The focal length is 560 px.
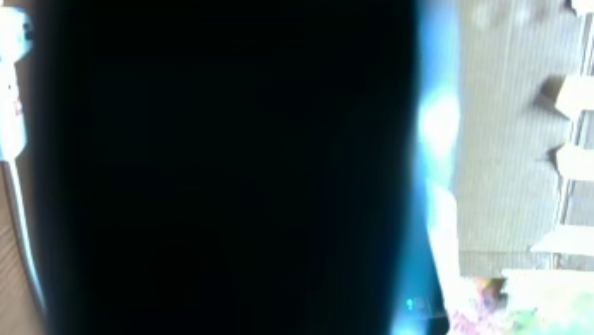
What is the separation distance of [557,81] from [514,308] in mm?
407

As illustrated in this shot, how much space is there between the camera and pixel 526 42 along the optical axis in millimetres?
899

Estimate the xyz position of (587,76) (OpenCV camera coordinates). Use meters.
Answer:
(0.428, -0.136, 0.918)

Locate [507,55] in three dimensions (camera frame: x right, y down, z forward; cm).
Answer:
(31.0, -16.8, 90.6)

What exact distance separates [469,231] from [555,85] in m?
0.27

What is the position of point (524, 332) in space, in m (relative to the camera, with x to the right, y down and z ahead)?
(0.404, 0.300, 1.083)

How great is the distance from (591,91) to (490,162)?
17.3cm

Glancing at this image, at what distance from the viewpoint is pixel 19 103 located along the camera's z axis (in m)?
0.55

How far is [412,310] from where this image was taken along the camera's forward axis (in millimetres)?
278

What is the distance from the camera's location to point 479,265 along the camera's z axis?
103.0cm

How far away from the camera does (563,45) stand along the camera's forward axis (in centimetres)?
90.1

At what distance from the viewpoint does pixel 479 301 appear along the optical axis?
1058 millimetres

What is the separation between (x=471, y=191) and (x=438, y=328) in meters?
0.72

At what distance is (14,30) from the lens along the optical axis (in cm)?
48.6

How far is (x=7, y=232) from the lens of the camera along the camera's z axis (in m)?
0.57

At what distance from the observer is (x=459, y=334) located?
1087mm
